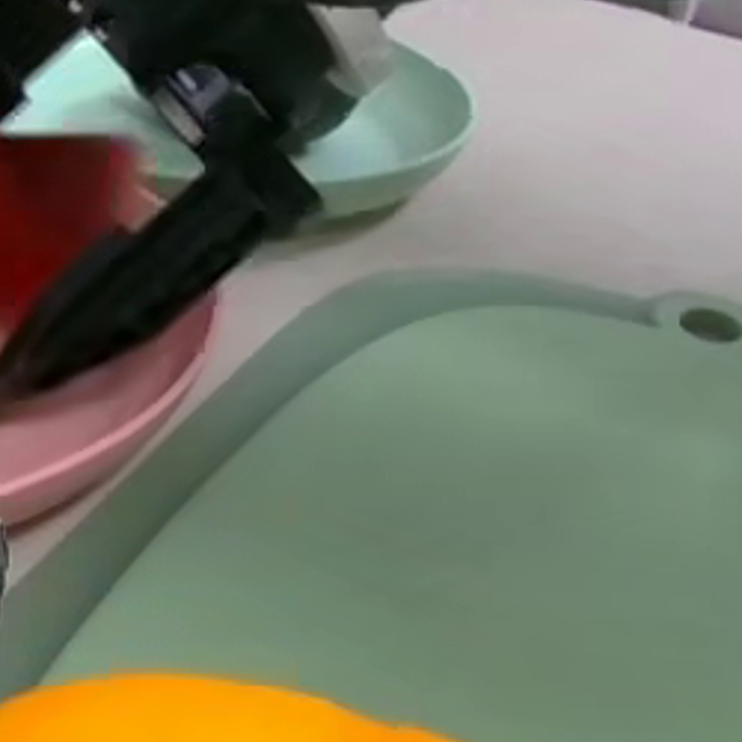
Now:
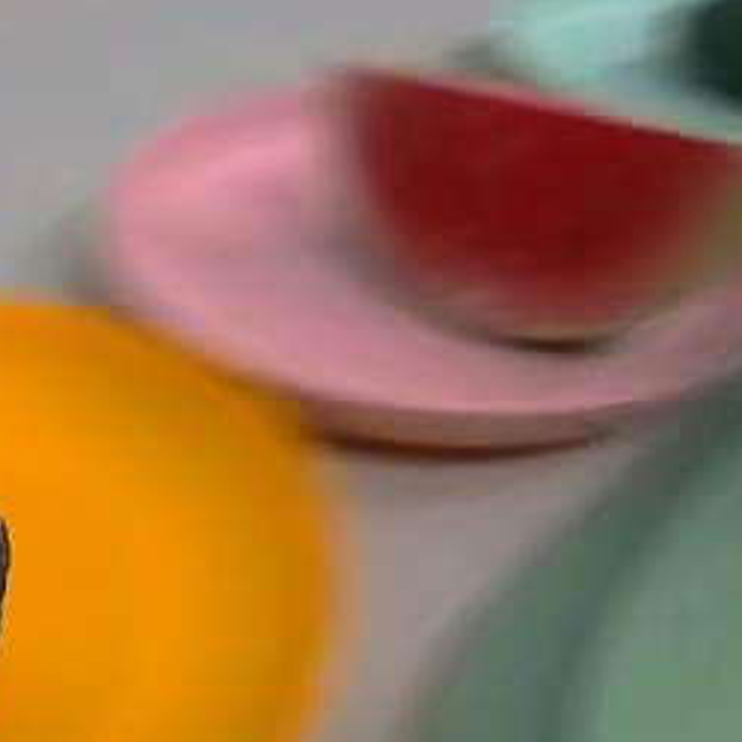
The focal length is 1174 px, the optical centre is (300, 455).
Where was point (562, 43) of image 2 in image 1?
hidden
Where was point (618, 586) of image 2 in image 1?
out of view
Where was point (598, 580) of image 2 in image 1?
out of view
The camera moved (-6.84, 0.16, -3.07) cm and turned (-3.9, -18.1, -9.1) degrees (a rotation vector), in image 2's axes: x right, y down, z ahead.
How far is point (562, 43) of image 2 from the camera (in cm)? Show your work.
Match in image 1: hidden, so can't triangulate
Estimated depth ≈ 44.7 cm
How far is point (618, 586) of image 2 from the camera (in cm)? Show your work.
Match in image 1: out of view, so can't triangulate
Estimated depth ≈ 23.8 cm
